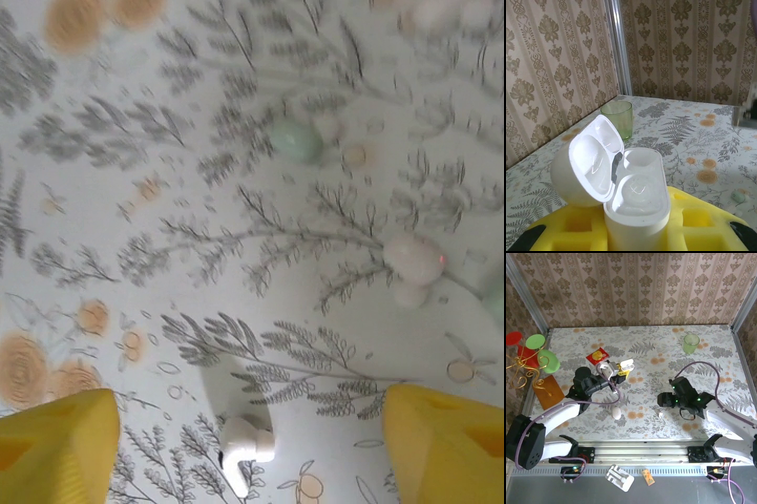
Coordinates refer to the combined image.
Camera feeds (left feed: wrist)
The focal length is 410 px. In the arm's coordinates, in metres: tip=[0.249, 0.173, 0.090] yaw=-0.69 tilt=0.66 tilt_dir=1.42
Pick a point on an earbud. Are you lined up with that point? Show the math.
Earbud: pixel (240, 423)
Spot straight below the gripper: (320, 361)
Offset right in the image: about -0.031 m
Offset up in the image: about -0.025 m
Image right, in the arm's axes = (cos(yaw), sin(yaw)) = (cos(-0.69), sin(-0.69)) = (0.771, -0.637)
Image up, in the arm's axes = (-sin(yaw), cos(yaw)) = (0.637, 0.771)
Move = offset right * image right + offset up * image up = -0.031 * (0.771, -0.637) + (-0.025) * (0.637, 0.771) = (-0.040, 0.000) m
Target = tip + move = (0.249, 0.173) + (-0.040, 0.000) = (0.209, 0.173) m
Distance to move = sqrt((-0.040)^2 + 0.000^2) = 0.040 m
Lined up (within 0.02 m)? 0.040 >= 0.02, so no
